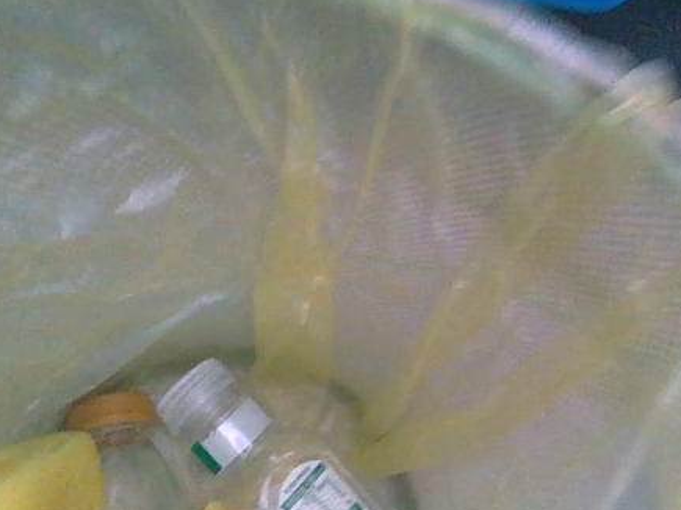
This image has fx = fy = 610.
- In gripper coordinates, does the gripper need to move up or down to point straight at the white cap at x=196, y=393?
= down
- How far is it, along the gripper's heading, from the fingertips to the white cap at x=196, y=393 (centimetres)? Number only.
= 16.4
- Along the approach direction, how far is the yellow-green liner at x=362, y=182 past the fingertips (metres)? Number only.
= 0.119
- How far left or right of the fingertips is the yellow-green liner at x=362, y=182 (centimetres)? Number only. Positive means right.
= -1.3
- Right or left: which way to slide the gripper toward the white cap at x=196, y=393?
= left
